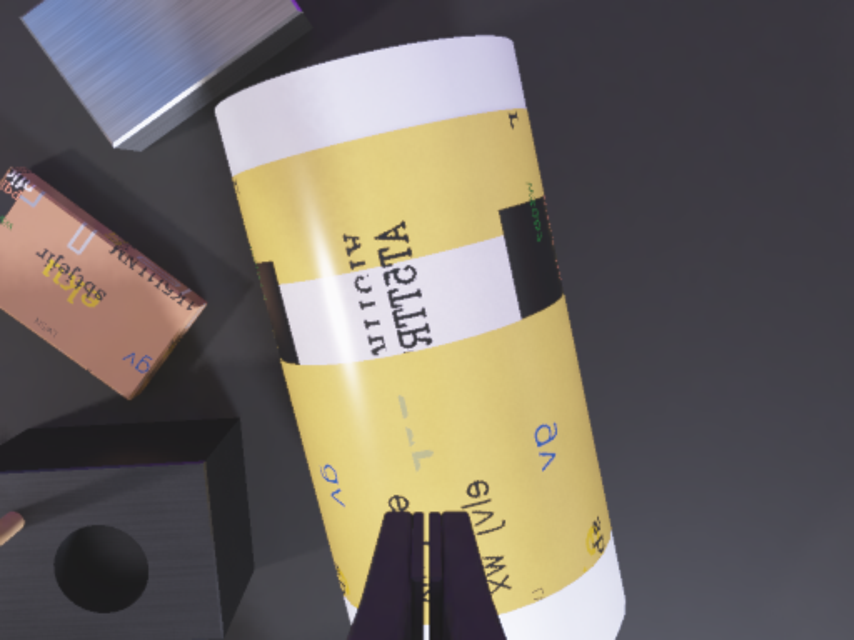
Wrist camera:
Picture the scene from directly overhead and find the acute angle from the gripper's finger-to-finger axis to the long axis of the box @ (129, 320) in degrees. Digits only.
38
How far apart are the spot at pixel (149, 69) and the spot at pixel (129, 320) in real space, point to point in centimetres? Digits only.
6.7
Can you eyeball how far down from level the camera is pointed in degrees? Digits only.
80
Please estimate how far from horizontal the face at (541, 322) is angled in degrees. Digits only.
49
